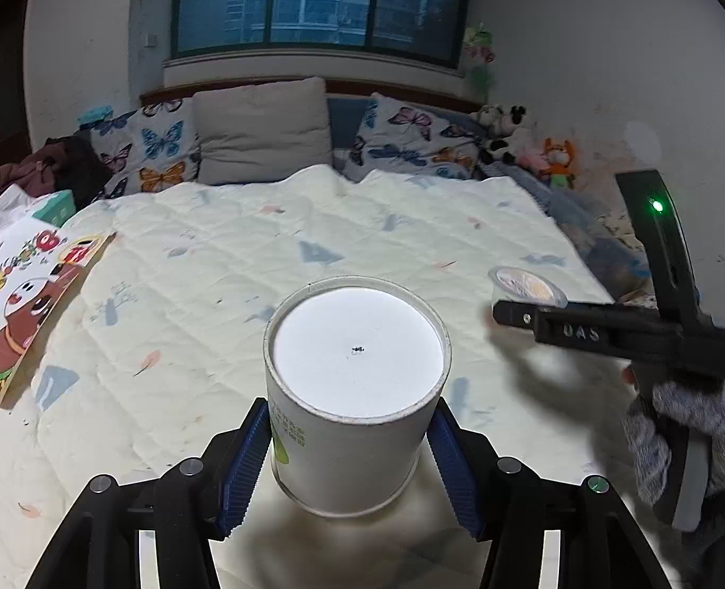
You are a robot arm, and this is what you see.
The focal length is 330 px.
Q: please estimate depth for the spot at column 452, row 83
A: 6.3 feet
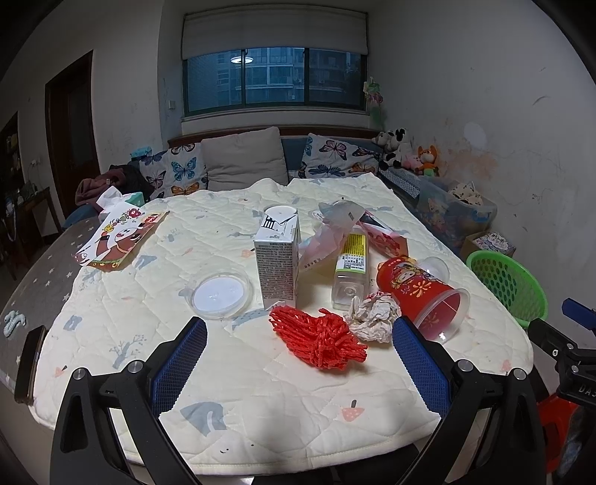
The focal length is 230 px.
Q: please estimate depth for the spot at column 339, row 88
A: 6.8 feet
